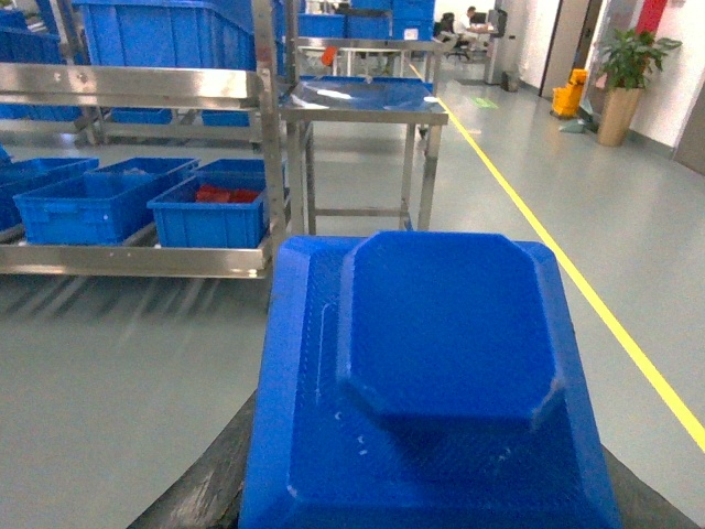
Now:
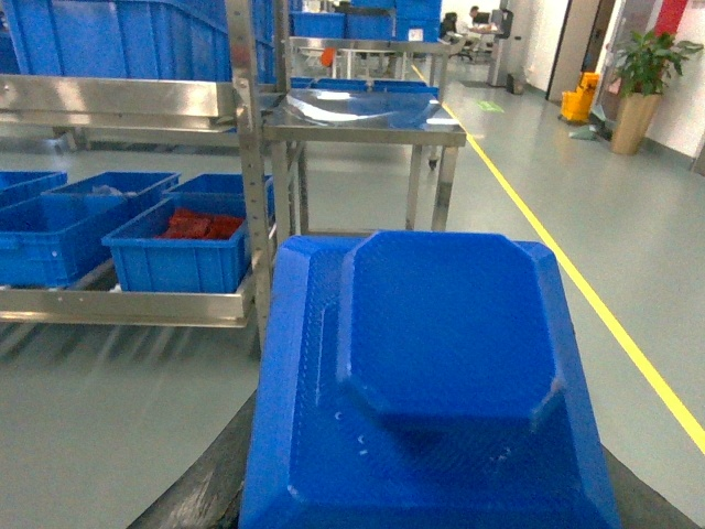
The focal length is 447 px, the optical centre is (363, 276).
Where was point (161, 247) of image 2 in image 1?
[196, 209]
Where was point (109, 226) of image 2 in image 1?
[146, 198]
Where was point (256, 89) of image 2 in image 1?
[274, 78]
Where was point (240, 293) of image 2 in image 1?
[261, 249]
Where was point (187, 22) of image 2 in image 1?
[221, 24]
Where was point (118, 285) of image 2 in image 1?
[158, 244]
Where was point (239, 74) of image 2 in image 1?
[262, 65]
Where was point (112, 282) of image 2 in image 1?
[151, 243]
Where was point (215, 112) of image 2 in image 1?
[244, 95]
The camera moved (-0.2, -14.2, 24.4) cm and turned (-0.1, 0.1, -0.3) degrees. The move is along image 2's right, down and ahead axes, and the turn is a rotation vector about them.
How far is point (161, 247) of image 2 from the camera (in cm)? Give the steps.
Match in image 1: (196, 209)
Lens distortion: small
With the camera's turn undone = (196, 209) rotated by (0.1, -0.1, 0.3) degrees = (195, 207)
Shift in y = 207 - 247 = -40 px
Pixels from centre = 207 - 276 = -69 px
Depth = (focal length * move down - pixels from centre * move ahead) / shift = (447 * (-14.2) - (-69) * 24.4) / (-40) = (-6347.4 - (-1683.6)) / (-40) = -4663.8 / (-40) = 116.6 cm
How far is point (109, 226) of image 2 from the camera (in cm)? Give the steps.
Match in image 1: (146, 198)
Lens distortion: small
With the camera's turn undone = (146, 198) rotated by (0.1, -0.1, 0.3) degrees = (145, 196)
Shift in x = 145 - 109 = 36 px
Pixels from centre = 145 - 363 = -218 px
Depth = (focal length * move right - pixels from centre * move ahead) / shift = (447 * (-0.2) - (-218) * 24.4) / 36 = (-89.4 - (-5319.2)) / 36 = 5229.8 / 36 = 145.3 cm
